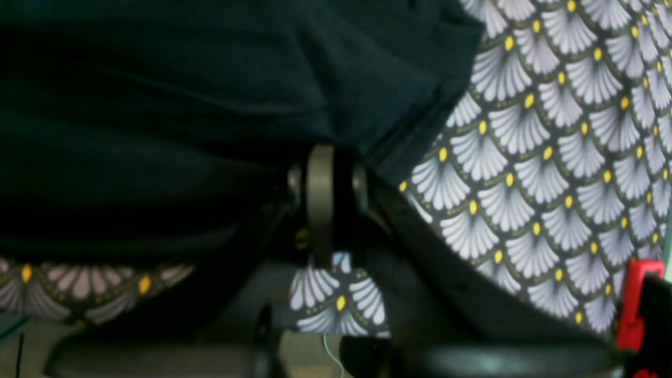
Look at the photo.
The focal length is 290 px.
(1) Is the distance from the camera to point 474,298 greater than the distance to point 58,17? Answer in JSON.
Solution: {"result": false}
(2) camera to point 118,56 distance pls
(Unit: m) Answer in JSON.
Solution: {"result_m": 0.095}
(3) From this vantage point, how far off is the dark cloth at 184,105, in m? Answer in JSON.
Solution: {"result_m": 0.102}
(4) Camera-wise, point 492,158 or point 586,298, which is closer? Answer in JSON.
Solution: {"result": "point 492,158"}
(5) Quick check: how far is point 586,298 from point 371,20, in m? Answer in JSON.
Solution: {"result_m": 0.186}
